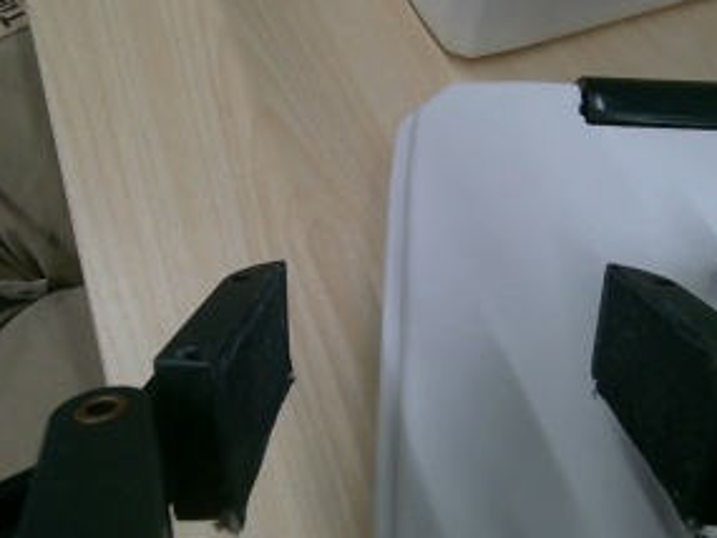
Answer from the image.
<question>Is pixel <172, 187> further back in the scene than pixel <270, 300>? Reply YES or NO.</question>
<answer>YES</answer>
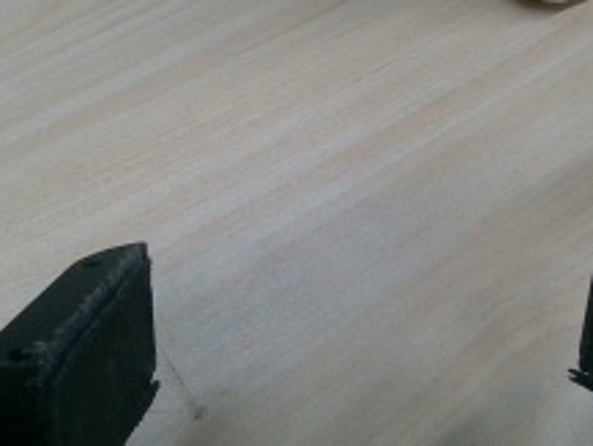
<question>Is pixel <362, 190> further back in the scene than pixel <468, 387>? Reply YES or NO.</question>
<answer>YES</answer>
